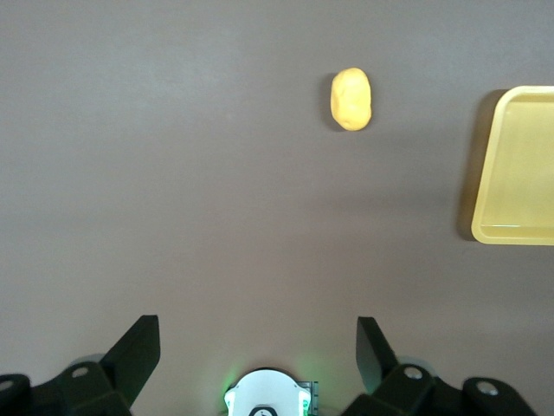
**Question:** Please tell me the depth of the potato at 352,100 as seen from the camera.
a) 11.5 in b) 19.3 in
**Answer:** b) 19.3 in

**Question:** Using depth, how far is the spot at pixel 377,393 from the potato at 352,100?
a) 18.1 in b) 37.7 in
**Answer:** a) 18.1 in

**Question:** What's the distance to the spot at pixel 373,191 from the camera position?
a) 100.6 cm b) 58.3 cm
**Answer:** b) 58.3 cm

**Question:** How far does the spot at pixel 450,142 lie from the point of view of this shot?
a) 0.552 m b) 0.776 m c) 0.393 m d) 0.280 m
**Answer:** a) 0.552 m

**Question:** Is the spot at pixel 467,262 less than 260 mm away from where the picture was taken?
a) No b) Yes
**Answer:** a) No

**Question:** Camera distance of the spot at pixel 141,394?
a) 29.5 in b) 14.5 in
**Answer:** a) 29.5 in

